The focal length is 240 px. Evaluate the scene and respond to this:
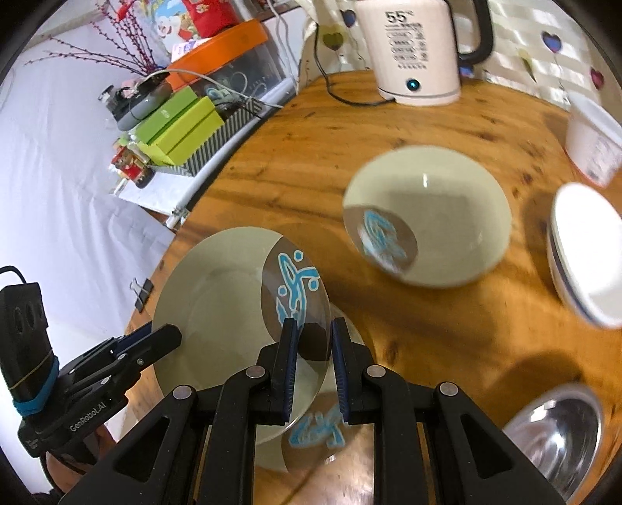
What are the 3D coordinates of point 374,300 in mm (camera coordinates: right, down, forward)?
(49, 29, 178)

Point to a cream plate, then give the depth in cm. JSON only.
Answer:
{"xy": [218, 295], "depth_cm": 16.5}

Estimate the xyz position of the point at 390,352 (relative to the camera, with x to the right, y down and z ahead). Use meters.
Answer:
(0.057, 0.063, 0.157)

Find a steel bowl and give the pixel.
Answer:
[556, 435]

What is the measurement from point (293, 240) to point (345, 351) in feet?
0.52

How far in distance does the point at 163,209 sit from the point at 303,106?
33.6 cm

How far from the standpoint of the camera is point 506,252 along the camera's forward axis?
0.15 metres

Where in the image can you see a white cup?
[595, 140]

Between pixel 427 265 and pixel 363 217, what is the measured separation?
0.221 ft

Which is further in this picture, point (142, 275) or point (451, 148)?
point (142, 275)

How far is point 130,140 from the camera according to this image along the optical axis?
575mm

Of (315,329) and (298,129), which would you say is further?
(298,129)

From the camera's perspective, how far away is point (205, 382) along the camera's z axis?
0.14 metres

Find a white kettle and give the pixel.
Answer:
[412, 51]

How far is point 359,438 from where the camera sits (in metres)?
0.13

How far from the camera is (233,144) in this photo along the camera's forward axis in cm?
43.4

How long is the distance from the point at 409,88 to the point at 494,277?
0.28 meters

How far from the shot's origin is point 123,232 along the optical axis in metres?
0.84

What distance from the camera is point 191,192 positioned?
398mm

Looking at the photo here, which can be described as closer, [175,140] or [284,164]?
[284,164]

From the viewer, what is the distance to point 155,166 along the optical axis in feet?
1.60
